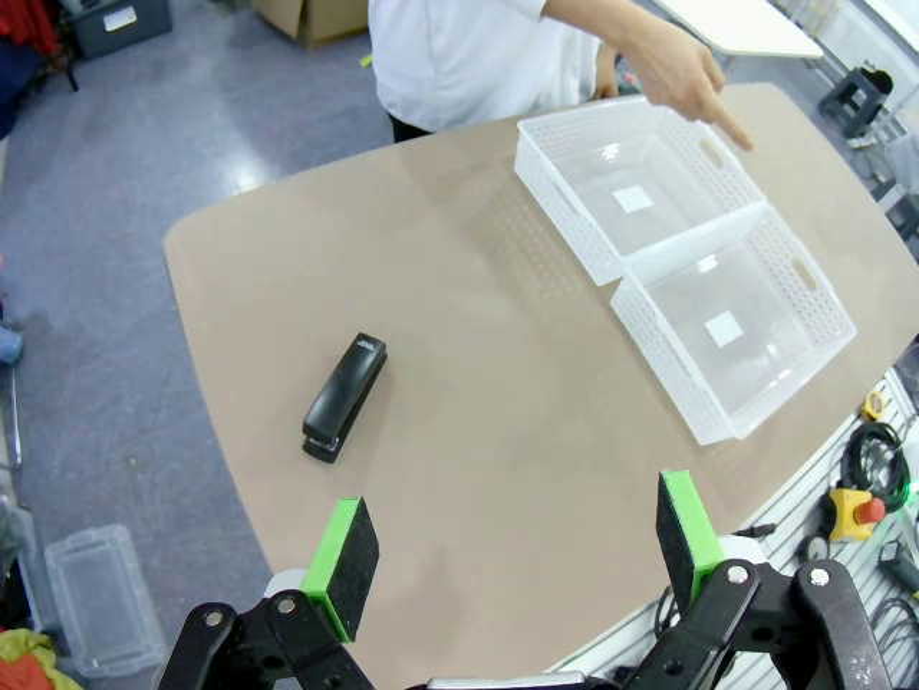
Moving the cut-out handle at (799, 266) horizontally to reach the black stapler: right or left?
Answer:
left
in this photo, which way does the small white label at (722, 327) have to slide to end up at the black stapler: right or left?
Answer:
left
In the image, is the cut-out handle up or down from the black stapler?
Answer:
up
In the robot's view, is the black stapler wider than 17 millimetres? True or false?
Answer:
true
